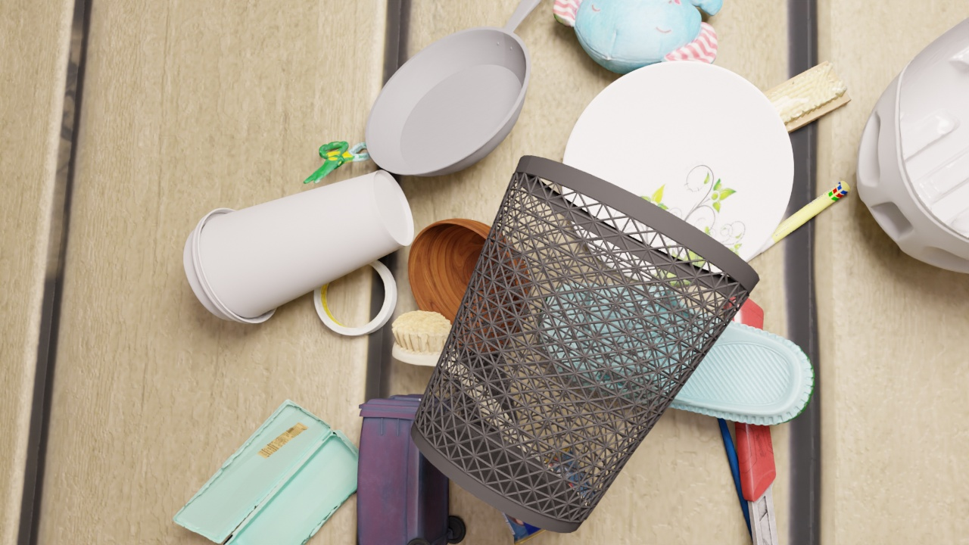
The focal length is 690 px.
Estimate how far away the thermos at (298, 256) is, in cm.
73.8
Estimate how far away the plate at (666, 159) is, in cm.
72.7
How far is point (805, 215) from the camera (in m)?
0.715
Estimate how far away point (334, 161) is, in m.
0.763
